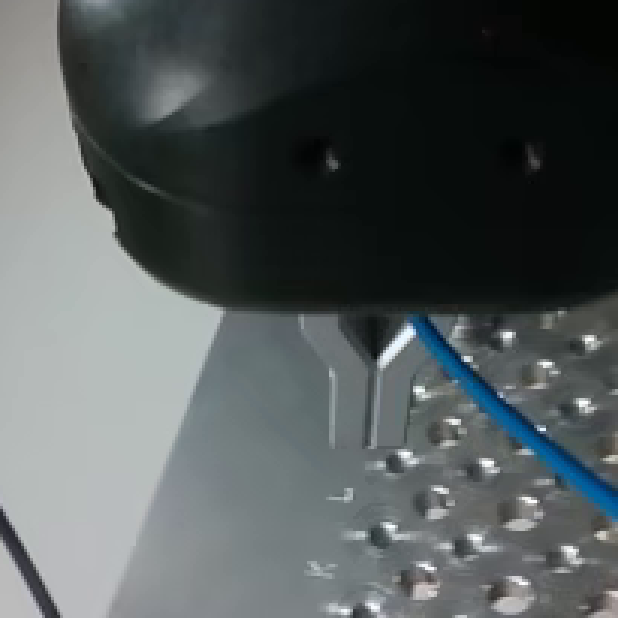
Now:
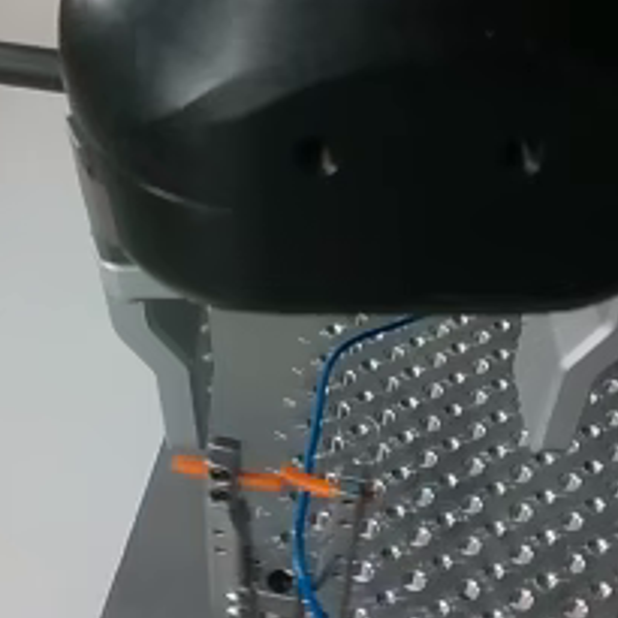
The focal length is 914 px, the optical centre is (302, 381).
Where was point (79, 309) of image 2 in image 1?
out of view
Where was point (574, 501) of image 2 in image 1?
out of view
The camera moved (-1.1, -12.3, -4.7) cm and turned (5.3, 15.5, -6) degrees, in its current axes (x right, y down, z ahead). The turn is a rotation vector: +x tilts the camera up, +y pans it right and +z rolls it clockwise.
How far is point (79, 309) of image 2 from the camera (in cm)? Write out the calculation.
Same point in image 1: out of view, so can't triangulate
Depth ≈ 45.1 cm
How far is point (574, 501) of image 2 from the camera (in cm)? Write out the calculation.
Same point in image 1: out of view, so can't triangulate
Depth ≈ 37.6 cm
